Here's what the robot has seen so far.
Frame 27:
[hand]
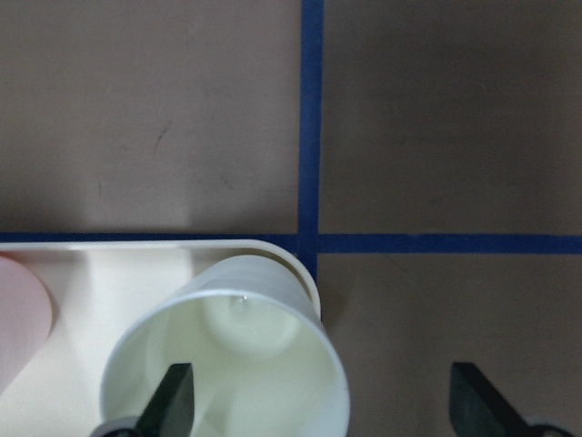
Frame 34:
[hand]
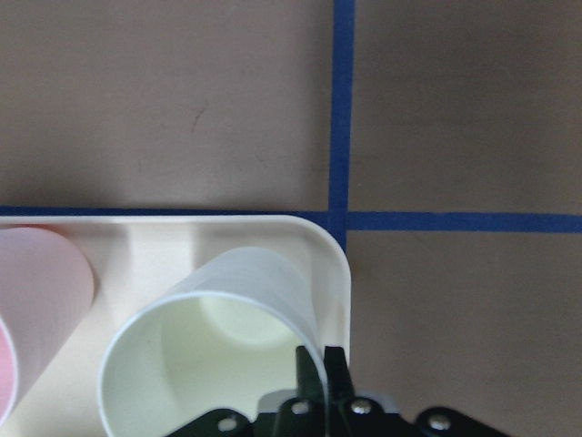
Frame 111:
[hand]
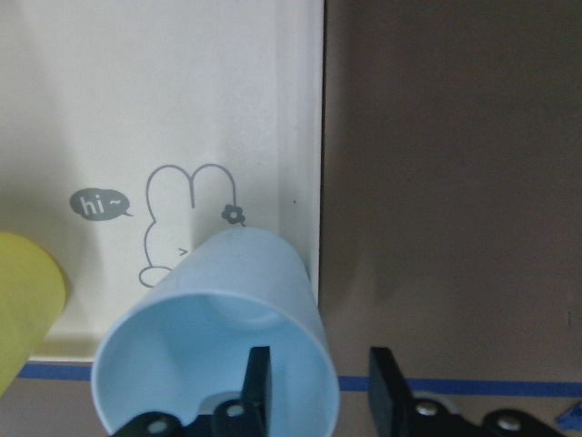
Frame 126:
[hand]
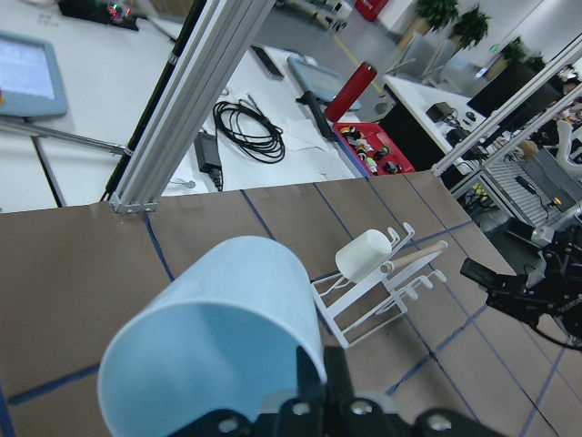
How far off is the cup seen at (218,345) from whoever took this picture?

19.7cm.

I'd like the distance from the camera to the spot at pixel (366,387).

73.5cm.

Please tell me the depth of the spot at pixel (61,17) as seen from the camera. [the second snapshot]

19.6cm.

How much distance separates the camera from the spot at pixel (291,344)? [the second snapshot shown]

20.6cm.

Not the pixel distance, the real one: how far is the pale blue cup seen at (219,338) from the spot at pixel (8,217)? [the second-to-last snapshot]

11.7cm.

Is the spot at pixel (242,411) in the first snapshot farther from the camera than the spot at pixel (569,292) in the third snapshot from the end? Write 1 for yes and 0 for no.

0

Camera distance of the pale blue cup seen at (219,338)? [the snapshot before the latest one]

20.1cm.

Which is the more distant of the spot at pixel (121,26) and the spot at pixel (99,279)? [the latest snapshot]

The spot at pixel (121,26).

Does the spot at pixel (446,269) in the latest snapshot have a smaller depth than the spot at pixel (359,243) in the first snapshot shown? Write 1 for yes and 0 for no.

0

